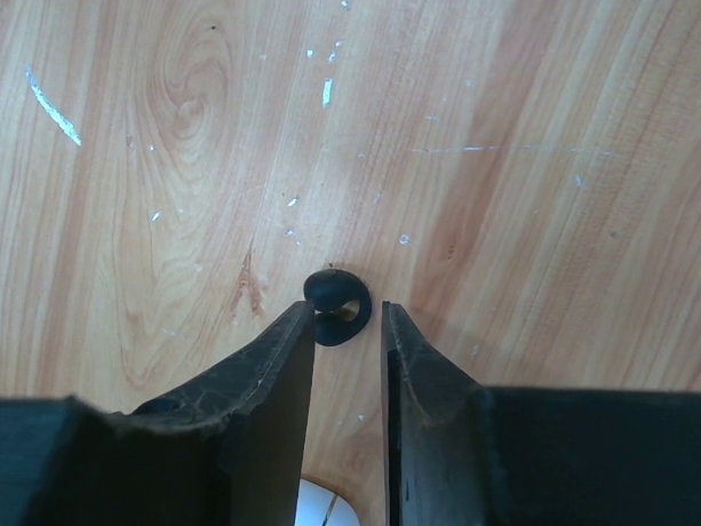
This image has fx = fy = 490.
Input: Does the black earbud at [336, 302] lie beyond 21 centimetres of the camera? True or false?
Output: false
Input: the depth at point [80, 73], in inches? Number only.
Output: 7.0
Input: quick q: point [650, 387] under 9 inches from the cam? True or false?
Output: true
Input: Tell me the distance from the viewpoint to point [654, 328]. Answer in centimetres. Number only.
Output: 15.1
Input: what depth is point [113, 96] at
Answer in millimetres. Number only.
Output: 176
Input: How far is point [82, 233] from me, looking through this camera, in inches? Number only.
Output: 7.6
